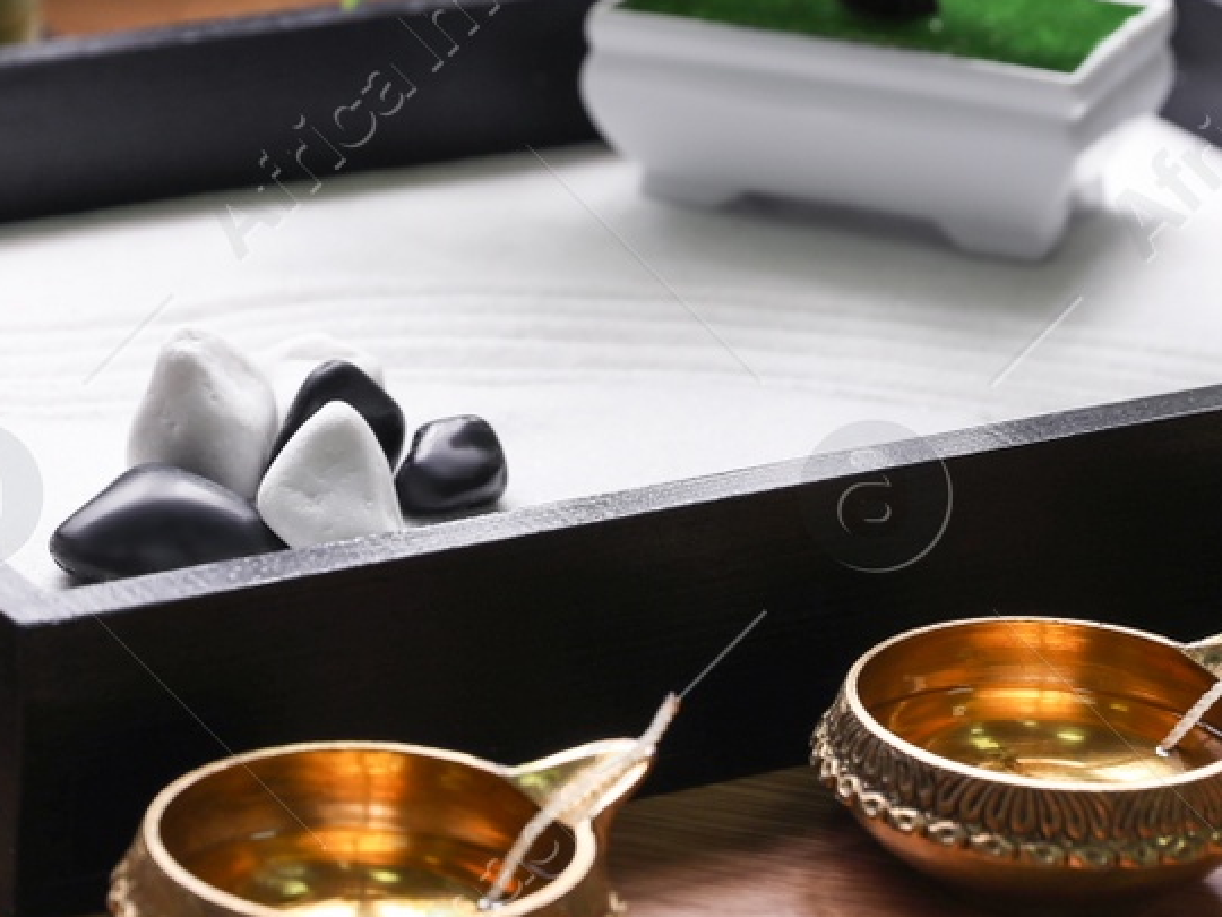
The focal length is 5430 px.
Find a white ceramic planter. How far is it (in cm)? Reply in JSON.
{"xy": [867, 116], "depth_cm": 112.2}
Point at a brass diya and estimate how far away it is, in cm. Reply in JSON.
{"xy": [379, 884], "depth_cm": 86.7}
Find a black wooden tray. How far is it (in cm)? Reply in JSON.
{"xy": [689, 558], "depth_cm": 91.4}
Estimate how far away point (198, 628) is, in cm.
87.5
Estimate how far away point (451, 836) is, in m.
0.874
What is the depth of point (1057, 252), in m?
1.122
